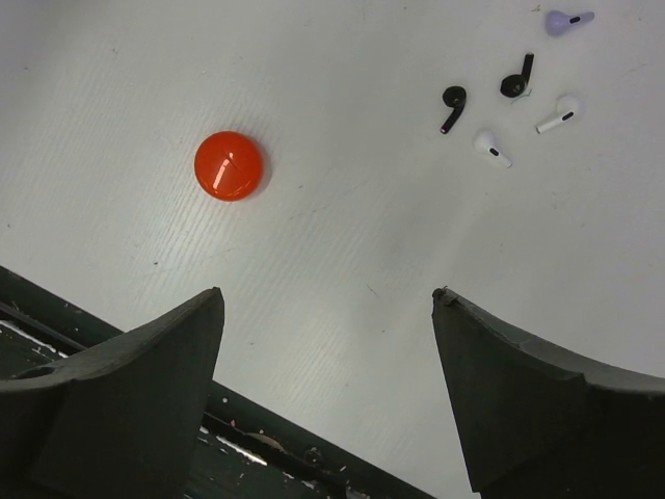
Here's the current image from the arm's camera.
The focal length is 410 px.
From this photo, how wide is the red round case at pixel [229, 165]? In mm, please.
50 millimetres

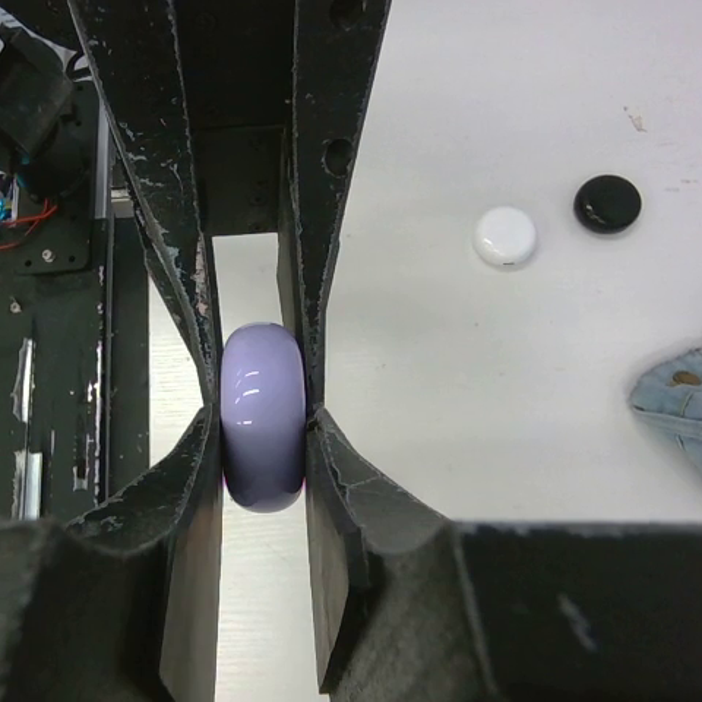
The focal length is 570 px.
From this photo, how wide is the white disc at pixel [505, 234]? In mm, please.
47 millimetres

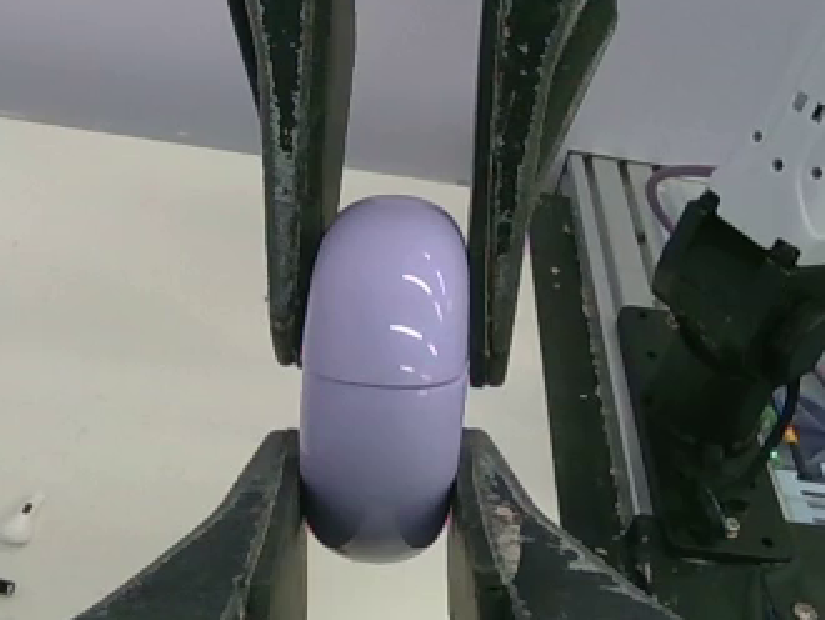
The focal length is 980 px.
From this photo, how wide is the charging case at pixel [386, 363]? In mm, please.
20 millimetres

